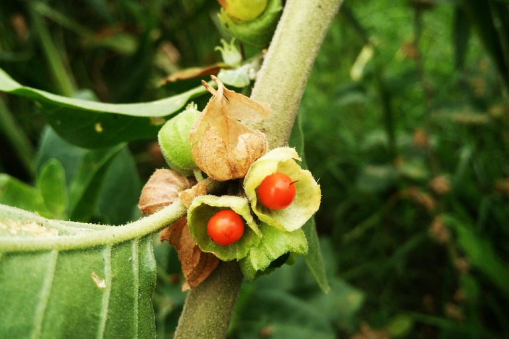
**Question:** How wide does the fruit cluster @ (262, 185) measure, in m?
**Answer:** 0.030

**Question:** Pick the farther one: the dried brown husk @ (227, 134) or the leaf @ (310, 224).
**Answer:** leaf

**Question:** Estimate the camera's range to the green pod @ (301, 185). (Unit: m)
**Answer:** 0.118

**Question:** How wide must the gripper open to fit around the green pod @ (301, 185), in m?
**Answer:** 0.014

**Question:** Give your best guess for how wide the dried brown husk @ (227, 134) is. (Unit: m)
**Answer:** 0.013

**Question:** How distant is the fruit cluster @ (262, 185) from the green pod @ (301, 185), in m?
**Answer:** 0.008

